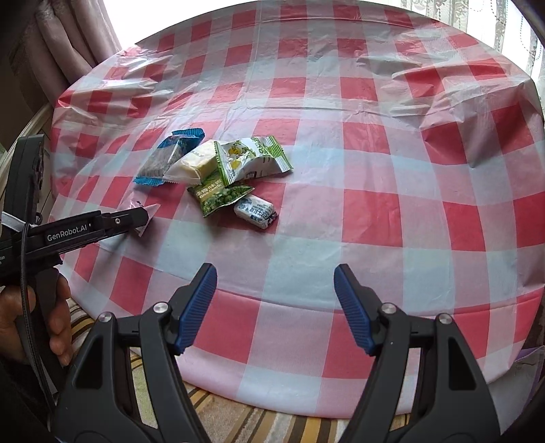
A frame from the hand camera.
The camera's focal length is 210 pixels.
<question>Along the viewing direction, how far away is pixel (244, 140) (cm)? Leave out the unit.</question>
<answer>20.6</answer>
<question>what depth is pixel (382, 227) at
(in cm) Leave out the unit.</question>
<answer>16.8</answer>
<question>From the camera's point of view, which is nearer: pixel (283, 57) or pixel (289, 246)?</question>
<answer>pixel (289, 246)</answer>
<question>Which is the closer of the two, pixel (174, 159) or pixel (292, 125)?</question>
<answer>pixel (174, 159)</answer>
<question>How far back from the lens is pixel (173, 61) (cm)? Leave out the unit.</question>
<answer>36.9</answer>
<question>If you measured straight from pixel (173, 61) to pixel (283, 57) with a ruler, what would you get (cm)? Leave out the unit.</question>
<answer>28.6</answer>
